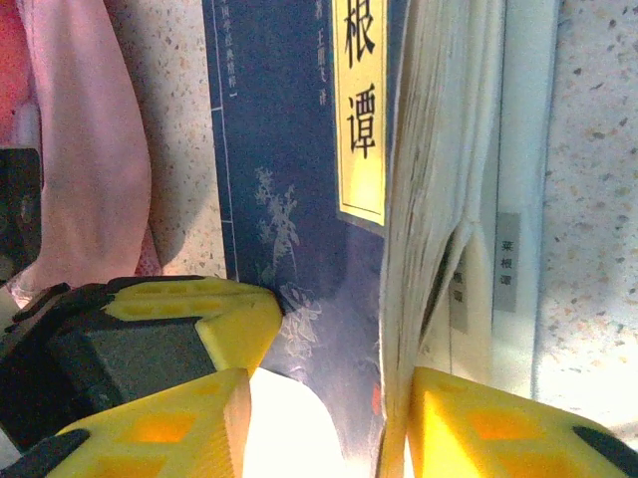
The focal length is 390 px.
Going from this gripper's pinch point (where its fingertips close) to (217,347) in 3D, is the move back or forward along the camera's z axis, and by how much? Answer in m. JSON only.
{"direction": "forward", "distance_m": 0.037}

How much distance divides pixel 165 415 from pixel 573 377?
11.1 centimetres

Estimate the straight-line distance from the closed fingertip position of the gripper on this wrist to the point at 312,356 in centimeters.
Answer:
7.1

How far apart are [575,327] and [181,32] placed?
0.202 meters

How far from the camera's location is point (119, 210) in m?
0.196

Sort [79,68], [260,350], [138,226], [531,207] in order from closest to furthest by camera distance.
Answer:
[531,207] → [260,350] → [79,68] → [138,226]

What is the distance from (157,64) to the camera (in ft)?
0.657

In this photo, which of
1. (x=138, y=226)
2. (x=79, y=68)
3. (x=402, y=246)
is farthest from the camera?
(x=138, y=226)

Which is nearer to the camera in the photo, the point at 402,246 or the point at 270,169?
the point at 402,246

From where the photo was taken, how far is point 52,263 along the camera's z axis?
18.7 cm

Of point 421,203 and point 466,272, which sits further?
point 466,272

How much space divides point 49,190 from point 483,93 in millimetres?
180

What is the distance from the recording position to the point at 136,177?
0.198 m

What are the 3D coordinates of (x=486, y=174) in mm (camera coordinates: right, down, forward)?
(50, -21, 117)

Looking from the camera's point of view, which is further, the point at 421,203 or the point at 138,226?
the point at 138,226

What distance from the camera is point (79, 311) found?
0.143 meters

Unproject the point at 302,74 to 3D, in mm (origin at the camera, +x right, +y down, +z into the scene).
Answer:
(-6, -59, 135)

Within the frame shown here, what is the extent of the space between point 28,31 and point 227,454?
7.44 inches

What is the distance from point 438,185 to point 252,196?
9.9 centimetres

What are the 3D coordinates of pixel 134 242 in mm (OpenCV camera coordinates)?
(-99, 0, 207)

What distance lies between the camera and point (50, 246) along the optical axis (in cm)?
18.3

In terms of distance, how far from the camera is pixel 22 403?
0.109 meters

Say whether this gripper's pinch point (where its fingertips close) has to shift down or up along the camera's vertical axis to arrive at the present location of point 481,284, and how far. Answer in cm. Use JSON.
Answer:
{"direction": "up", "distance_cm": 2.2}

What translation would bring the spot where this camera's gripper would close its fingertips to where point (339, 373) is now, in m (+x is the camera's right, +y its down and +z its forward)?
(0.006, 0.017, 0.059)

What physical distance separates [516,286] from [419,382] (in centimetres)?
5.7

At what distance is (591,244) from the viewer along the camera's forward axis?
0.105 meters

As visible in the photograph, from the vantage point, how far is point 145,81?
8.24 inches
